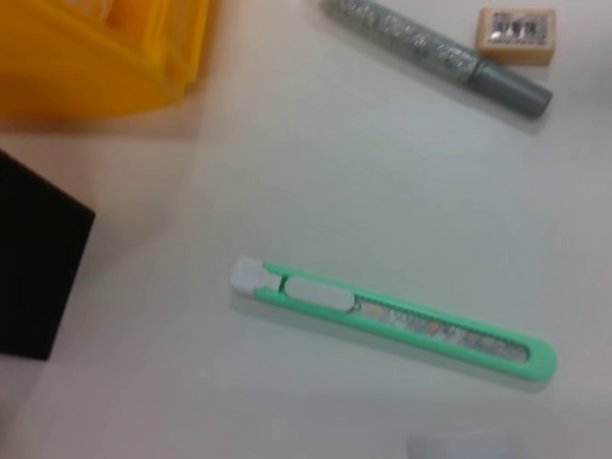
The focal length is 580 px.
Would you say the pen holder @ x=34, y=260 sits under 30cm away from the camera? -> Yep
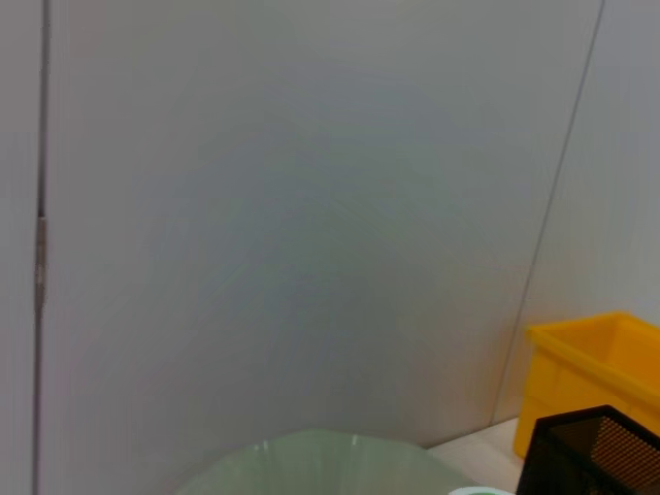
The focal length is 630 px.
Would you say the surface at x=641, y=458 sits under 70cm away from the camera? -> Yep
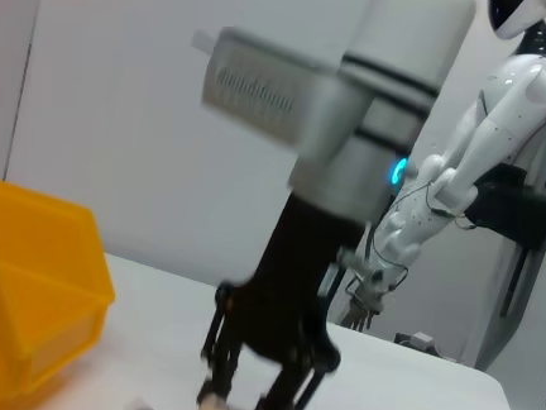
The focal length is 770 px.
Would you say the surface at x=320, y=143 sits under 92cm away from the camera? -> Yep
